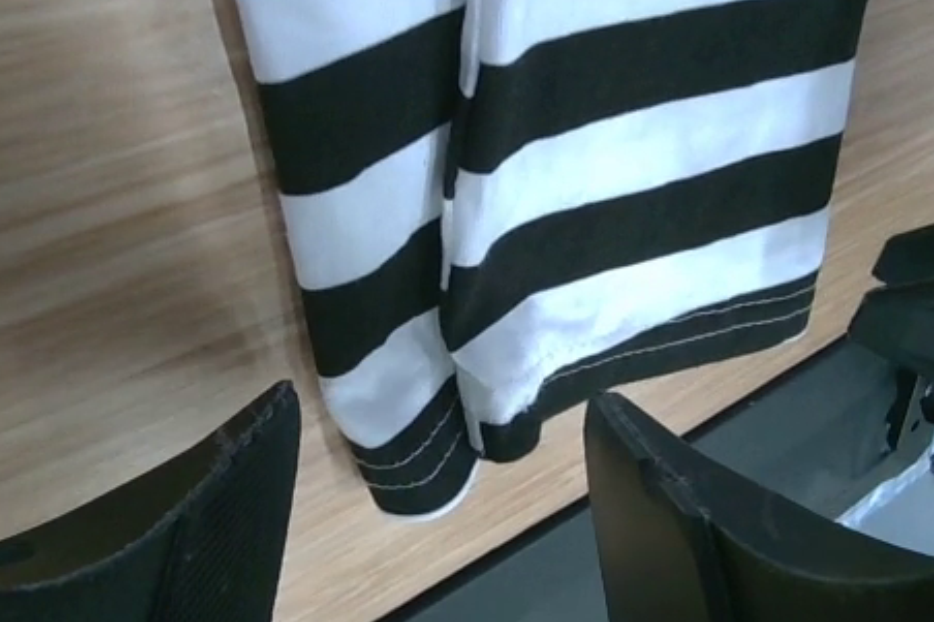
<question>left or right to line up w/ the striped cloth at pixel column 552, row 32?</question>
<answer>right</answer>
<question>Along the line the hand is pointing, how far ahead of the fingertips does the striped cloth lie in centimeters? Roughly is fine. Number only.</question>
<answer>5</answer>
